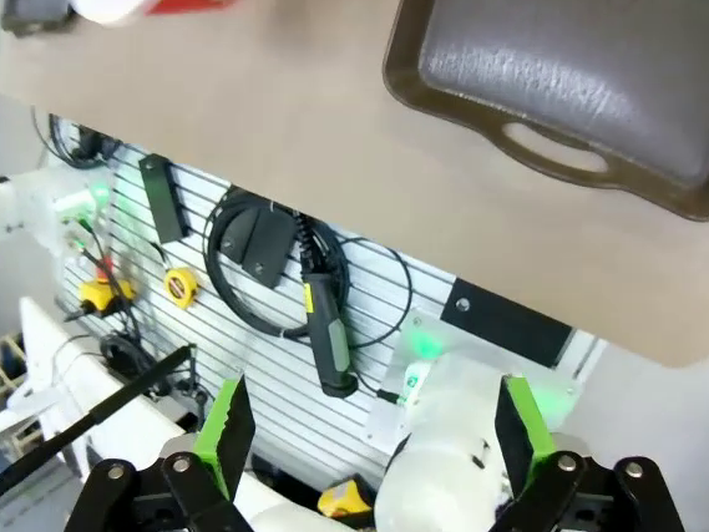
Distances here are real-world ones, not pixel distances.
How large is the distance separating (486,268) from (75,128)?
0.770 m

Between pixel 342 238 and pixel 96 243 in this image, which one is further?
pixel 96 243

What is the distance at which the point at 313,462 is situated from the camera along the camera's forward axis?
731 mm

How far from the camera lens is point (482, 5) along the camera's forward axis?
0.996ft

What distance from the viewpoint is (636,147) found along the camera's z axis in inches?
11.33

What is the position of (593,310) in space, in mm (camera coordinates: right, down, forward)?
(200, 38, 340)

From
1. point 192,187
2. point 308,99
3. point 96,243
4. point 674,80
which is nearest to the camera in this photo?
point 674,80

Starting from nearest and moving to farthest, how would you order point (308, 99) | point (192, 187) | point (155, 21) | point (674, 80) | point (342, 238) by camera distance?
1. point (674, 80)
2. point (308, 99)
3. point (155, 21)
4. point (342, 238)
5. point (192, 187)

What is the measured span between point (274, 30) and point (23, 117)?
2.723 m

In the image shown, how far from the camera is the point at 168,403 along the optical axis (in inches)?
32.51

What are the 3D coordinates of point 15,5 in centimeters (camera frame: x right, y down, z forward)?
(-62.3, -47.2, 55.3)

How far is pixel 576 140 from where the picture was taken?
307 mm

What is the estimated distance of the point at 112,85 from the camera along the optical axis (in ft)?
1.617

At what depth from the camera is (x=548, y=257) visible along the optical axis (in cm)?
34.5

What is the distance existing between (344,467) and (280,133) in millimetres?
547

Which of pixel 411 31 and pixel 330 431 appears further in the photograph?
pixel 330 431

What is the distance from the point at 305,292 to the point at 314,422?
25.0 centimetres

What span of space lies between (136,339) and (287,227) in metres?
0.438

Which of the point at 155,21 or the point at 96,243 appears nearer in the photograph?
the point at 155,21

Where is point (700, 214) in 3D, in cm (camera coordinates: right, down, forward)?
(25.3, -3.7, 26.1)

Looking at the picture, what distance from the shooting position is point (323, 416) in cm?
68.7

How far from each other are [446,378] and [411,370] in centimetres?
6.7

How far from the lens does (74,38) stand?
507mm
